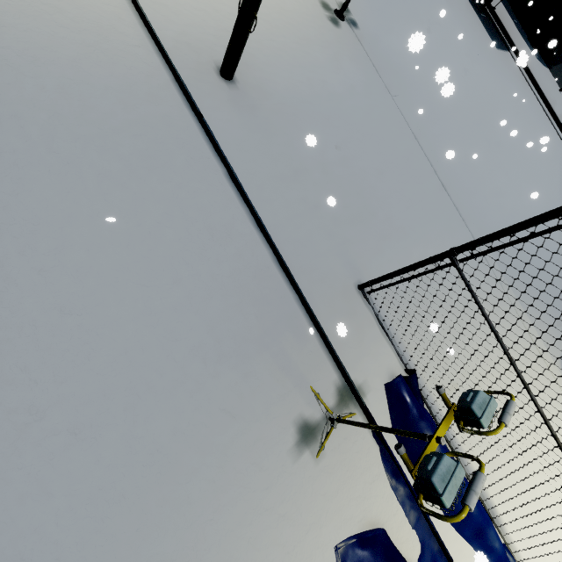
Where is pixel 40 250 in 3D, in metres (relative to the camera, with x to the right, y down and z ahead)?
(-2.22, -0.28, 2.60)

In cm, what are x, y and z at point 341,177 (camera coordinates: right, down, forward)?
(102, -176, 478)

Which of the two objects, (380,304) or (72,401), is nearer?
(72,401)

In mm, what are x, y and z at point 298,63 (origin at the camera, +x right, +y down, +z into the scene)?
(313, -3970, 5133)

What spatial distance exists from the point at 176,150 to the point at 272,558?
4.66 m

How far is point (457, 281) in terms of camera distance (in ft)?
18.4

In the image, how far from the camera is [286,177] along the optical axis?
416 centimetres

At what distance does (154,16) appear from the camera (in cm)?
385

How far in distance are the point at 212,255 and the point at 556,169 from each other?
1710 centimetres

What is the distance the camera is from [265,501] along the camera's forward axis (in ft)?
9.52

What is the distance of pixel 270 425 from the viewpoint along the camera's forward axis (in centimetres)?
314

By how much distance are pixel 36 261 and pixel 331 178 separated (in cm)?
399

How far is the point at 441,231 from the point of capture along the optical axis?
19.2 feet

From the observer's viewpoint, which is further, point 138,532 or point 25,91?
point 25,91

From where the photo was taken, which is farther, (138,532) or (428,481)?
(138,532)

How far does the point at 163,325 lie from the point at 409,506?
3908mm

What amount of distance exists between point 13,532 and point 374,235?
16.9 feet

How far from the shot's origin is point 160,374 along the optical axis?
277 cm

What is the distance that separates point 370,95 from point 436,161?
2.18 meters

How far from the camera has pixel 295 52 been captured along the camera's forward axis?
17.0ft

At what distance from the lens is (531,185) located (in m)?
10.5

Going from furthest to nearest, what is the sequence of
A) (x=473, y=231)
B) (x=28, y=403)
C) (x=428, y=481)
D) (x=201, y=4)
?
(x=473, y=231), (x=201, y=4), (x=28, y=403), (x=428, y=481)

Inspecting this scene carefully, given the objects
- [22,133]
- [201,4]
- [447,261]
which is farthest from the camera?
[447,261]
